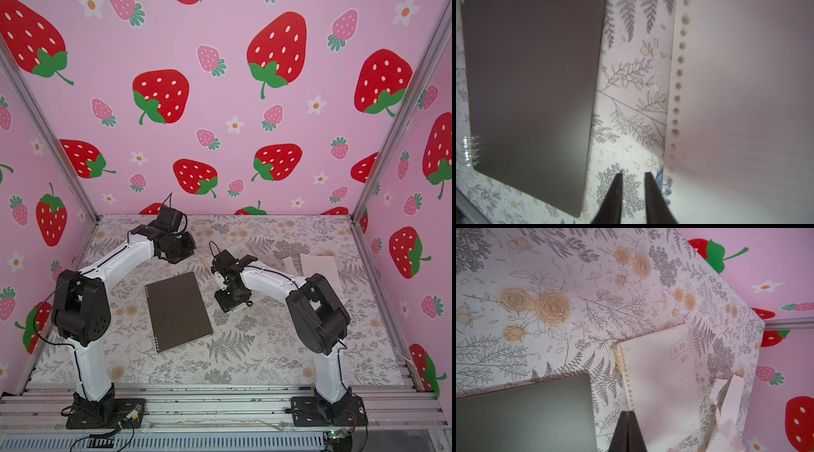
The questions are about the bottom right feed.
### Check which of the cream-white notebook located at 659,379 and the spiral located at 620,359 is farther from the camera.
The cream-white notebook.

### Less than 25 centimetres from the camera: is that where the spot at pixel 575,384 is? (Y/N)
Y.

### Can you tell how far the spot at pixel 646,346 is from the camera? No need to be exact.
24 centimetres.

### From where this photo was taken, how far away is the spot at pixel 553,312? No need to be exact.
17 centimetres.

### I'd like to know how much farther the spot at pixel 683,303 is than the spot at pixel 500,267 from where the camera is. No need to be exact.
14 centimetres.

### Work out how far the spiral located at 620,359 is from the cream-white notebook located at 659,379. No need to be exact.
10 centimetres.

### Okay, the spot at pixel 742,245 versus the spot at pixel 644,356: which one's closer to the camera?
The spot at pixel 644,356.

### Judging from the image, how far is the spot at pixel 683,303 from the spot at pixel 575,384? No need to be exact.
27 centimetres.

